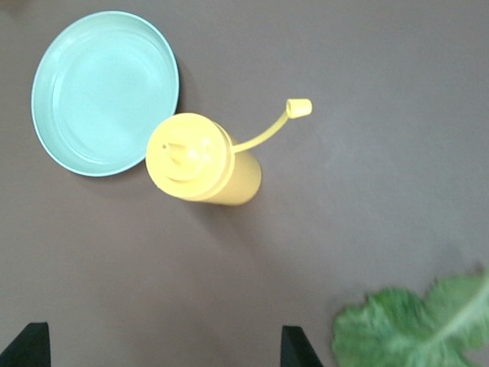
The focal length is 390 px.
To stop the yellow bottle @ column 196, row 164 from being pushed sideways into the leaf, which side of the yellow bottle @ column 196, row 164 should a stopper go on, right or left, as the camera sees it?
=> Right
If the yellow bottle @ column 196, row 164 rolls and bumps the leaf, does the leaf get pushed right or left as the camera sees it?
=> Right
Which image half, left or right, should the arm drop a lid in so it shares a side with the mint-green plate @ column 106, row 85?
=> Left
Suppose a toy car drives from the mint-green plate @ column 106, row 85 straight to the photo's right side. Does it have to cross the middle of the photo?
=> Yes
